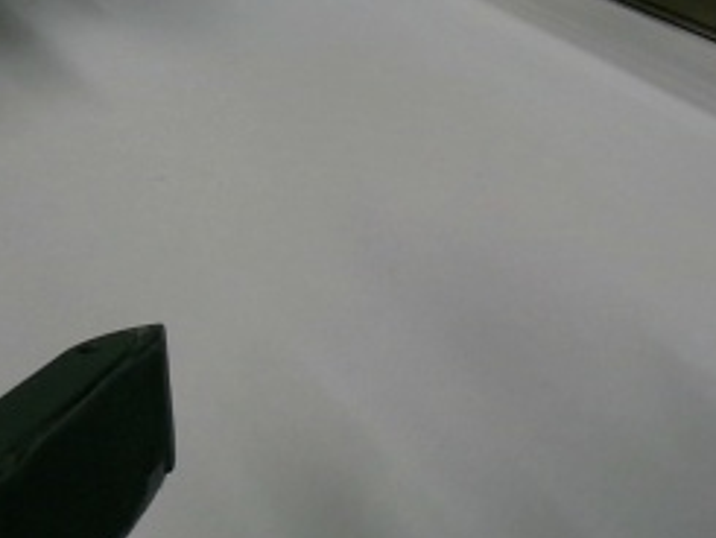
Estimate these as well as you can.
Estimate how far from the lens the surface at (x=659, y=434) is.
~137 mm
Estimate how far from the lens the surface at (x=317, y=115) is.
~234 mm
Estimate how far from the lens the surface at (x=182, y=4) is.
~305 mm
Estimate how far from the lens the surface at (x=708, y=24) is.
~227 mm
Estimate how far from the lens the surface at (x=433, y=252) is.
~182 mm
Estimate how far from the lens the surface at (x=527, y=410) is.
~146 mm
